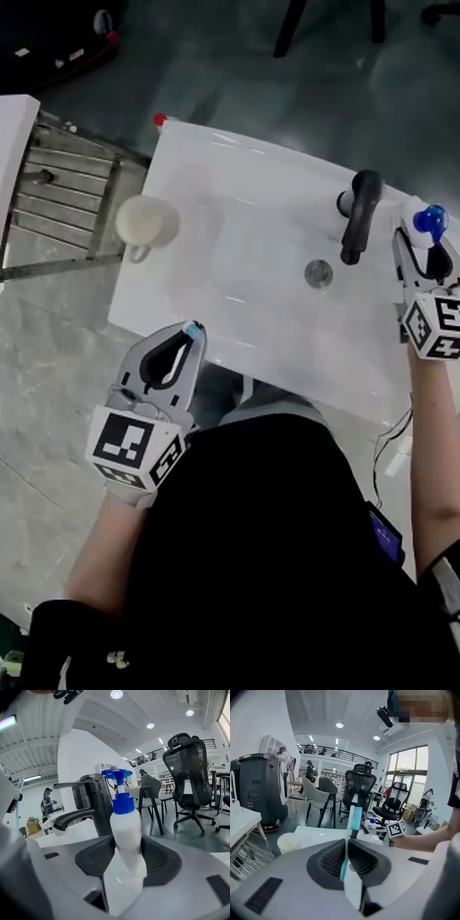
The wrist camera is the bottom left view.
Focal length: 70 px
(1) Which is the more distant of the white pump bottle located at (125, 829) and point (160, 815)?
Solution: point (160, 815)
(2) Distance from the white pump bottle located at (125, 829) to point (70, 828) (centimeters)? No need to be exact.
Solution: 45 cm
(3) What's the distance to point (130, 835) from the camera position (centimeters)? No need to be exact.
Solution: 9 cm
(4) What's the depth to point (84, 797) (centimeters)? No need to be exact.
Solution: 130 cm
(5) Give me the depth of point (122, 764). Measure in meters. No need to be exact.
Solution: 3.42 m
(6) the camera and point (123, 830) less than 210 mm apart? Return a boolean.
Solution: true
